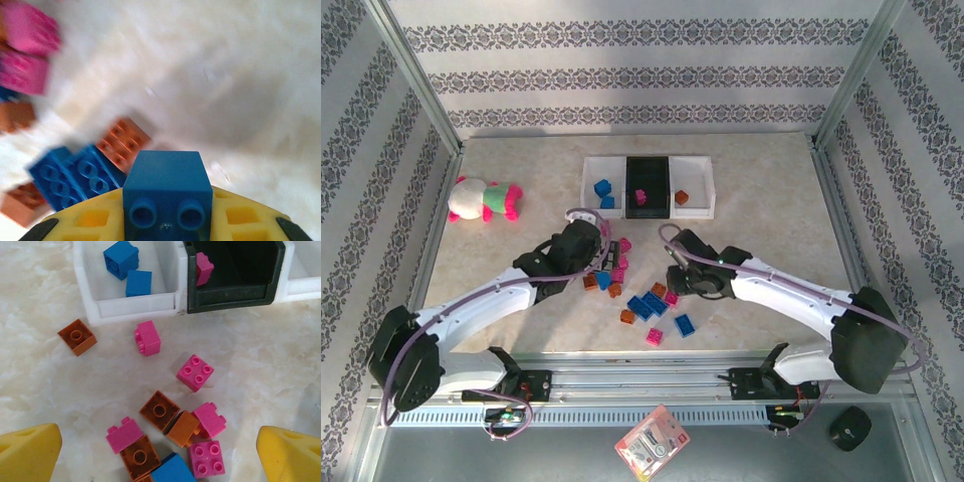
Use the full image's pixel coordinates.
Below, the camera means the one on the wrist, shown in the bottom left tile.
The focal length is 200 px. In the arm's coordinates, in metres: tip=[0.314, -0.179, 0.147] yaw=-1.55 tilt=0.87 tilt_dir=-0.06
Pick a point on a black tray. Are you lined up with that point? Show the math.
Black tray: pixel (231, 291)
Going straight down, the gripper lands at: (146, 442)
Offset right in the image ~ 0.101 m
Offset up in the image ~ 0.179 m
Image right, in the arm's axes = (cos(yaw), sin(yaw)) = (cos(-1.55), sin(-1.55)) = (0.021, -1.000)
Image up, in the arm's axes = (-sin(yaw), cos(yaw)) = (1.000, 0.021)
Move = offset right * image right + offset up * image up = 0.101 * (0.021, -1.000) + 0.179 * (1.000, 0.021) = (0.181, -0.097) m
Goal = tip + move = (0.314, -0.179) + (0.181, -0.097) = (0.495, -0.276) m
Length of the move = sqrt(0.181**2 + (-0.097)**2) = 0.205 m
Lined up (within 0.02 m)? 0.205 >= 0.02, so no
